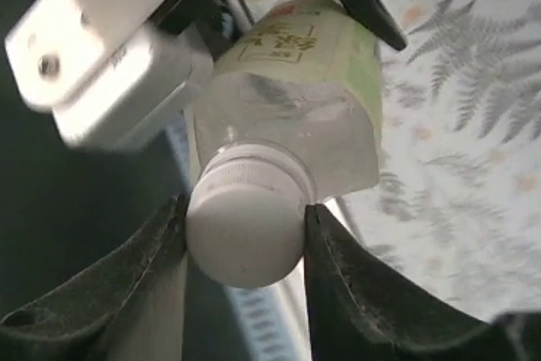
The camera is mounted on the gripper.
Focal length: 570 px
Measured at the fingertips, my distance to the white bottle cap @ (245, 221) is 0.018 metres.
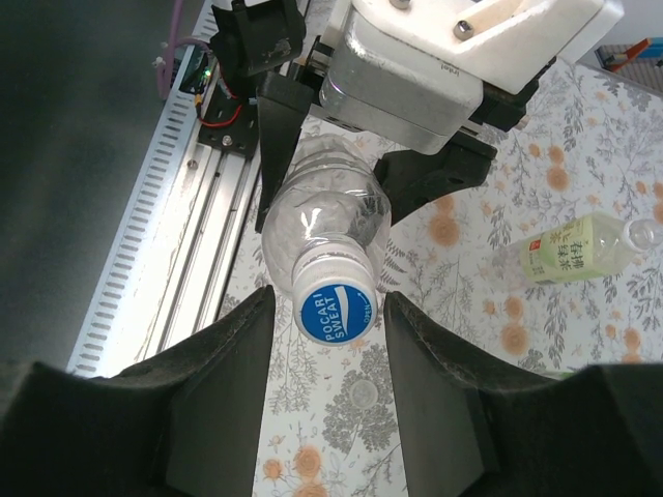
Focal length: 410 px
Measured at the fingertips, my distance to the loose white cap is 0.366 metres.
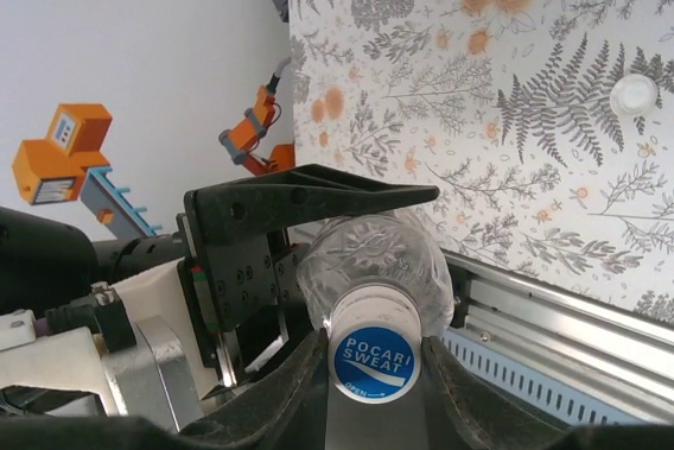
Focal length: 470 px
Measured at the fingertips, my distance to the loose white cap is 0.318 metres.
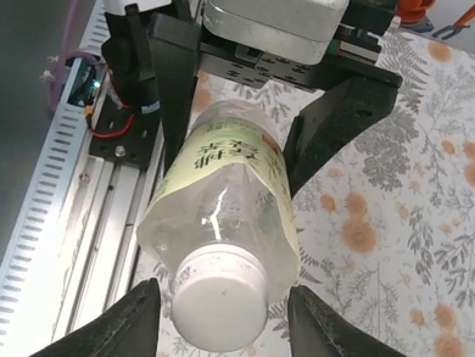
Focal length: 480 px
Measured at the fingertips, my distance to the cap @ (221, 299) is 0.009 metres.
